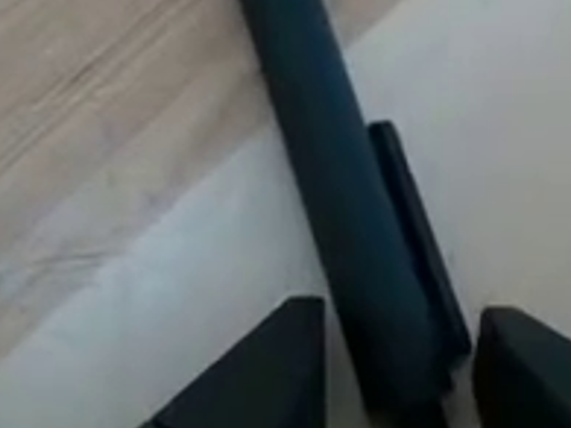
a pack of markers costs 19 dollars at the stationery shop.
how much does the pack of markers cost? 19 dollars
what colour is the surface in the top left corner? it's a light brown or tan, with a wood-like grain.
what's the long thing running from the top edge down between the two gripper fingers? it looks like a dark pen or marker with a clip on its side.
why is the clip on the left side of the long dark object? it's actually on the right side of it, not the left.
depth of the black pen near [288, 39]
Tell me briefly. In camera coordinates, the black pen near [288, 39] has a depth of 4.5 inches.
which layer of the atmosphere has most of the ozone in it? most of the ozone is in the stratosphere.
